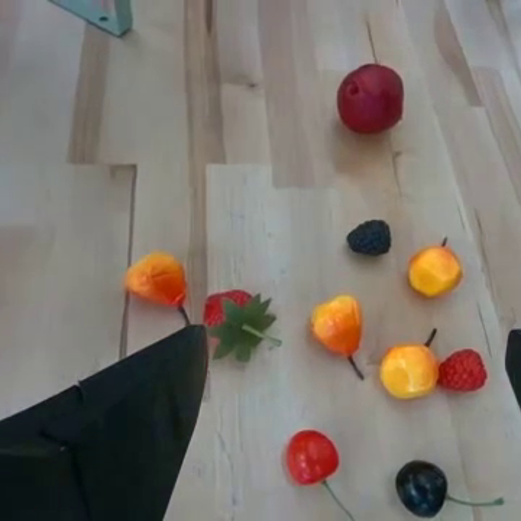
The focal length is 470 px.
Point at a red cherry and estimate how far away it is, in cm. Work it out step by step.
Location: (310, 447)
Endpoints: (287, 457), (337, 457)
Apparent size = 337 − 287 = 50 px
Physical size ≈ 2.4 cm
Depth = focal length × physical size ÷ apparent size = 470 × 2.4 ÷ 50 = 22.6 cm
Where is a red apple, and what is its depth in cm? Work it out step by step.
Location: (372, 86)
Endpoints: (370, 64), (370, 132)
Apparent size = 132 − 64 = 68 px
Physical size ≈ 4.4 cm
Depth = focal length × physical size ÷ apparent size = 470 × 4.4 ÷ 68 = 30.4 cm
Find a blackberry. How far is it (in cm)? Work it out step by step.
Location: (368, 238)
Endpoints: (348, 238), (390, 238)
Apparent size = 390 − 348 = 42 px
Physical size ≈ 2.6 cm
Depth = focal length × physical size ÷ apparent size = 470 × 2.6 ÷ 42 = 29.1 cm
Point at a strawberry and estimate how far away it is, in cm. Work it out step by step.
Location: (462, 371)
Endpoints: (462, 350), (462, 391)
Apparent size = 391 − 350 = 41 px
Physical size ≈ 2.2 cm
Depth = focal length × physical size ÷ apparent size = 470 × 2.2 ÷ 41 = 25.2 cm
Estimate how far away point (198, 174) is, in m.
0.306
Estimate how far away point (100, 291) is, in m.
0.261
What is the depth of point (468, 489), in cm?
24.5
